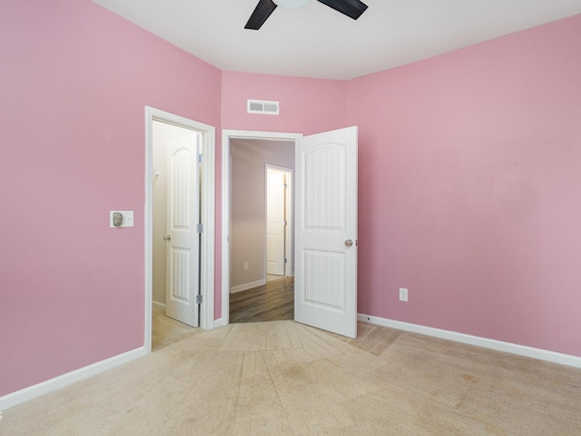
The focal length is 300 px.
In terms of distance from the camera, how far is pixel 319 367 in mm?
2205

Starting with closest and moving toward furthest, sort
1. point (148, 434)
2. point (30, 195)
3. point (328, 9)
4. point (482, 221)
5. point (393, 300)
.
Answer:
point (148, 434) → point (30, 195) → point (328, 9) → point (482, 221) → point (393, 300)

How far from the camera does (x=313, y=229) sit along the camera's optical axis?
10.1 feet

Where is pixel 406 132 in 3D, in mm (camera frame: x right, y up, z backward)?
(1178, 865, -2979)

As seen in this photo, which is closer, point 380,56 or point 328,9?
point 328,9

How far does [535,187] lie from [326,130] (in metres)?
1.99

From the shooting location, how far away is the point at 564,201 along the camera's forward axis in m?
2.24

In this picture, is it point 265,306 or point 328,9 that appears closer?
point 328,9

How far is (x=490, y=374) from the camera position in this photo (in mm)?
2109

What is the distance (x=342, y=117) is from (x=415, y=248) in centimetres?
166

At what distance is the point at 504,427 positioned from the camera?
5.14ft

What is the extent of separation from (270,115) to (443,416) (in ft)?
9.54

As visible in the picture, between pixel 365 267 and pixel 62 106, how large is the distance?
2.94 meters

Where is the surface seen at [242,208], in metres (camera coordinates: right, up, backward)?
(-0.76, 0.16, -4.77)

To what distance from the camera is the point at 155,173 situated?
3746 millimetres

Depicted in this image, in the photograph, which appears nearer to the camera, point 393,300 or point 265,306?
point 393,300

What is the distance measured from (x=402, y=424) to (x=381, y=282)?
1.65 m

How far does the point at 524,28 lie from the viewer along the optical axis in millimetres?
2359

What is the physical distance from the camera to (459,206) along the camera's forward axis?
269cm

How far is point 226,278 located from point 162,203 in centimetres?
137

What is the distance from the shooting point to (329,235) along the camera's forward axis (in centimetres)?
293

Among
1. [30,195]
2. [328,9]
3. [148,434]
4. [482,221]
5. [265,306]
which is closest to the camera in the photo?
[148,434]

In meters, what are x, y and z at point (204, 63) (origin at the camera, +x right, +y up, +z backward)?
(-0.85, 1.52, -2.94)
